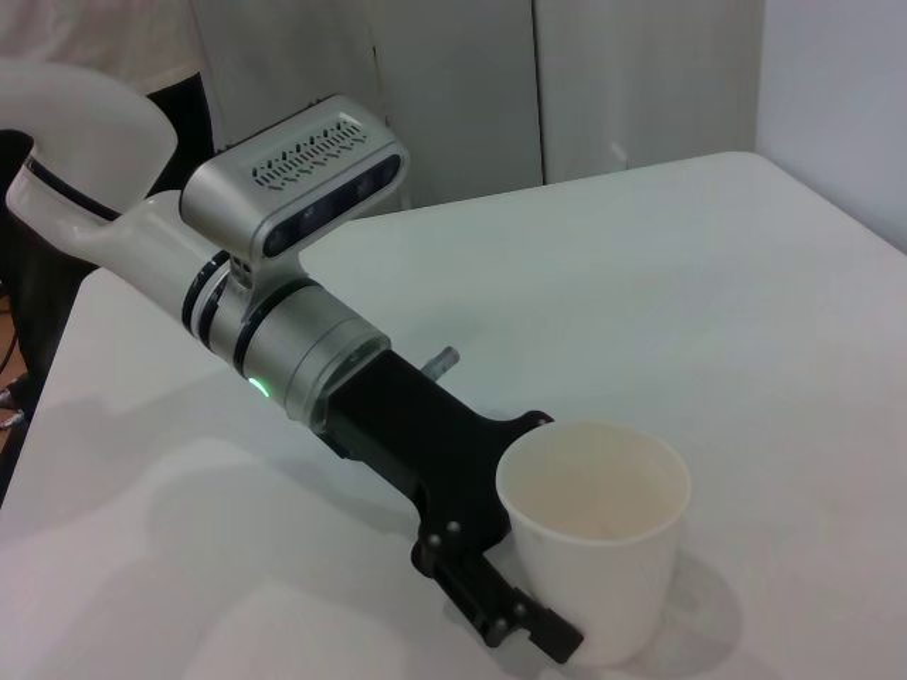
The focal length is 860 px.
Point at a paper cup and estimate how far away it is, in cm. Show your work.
Pixel: (593, 492)
Edges: (573, 420), (645, 643)
Span in pixels = sqrt((645 - 573)^2 + (643 - 420)^2) = 234 px
Real span ≈ 10.1 cm
Depth = focal length * real span / span in pixels = 860 * 10.1 / 234 = 37.1 cm
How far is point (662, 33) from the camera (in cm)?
135.6
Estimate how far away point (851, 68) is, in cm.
65.0
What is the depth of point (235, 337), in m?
0.379
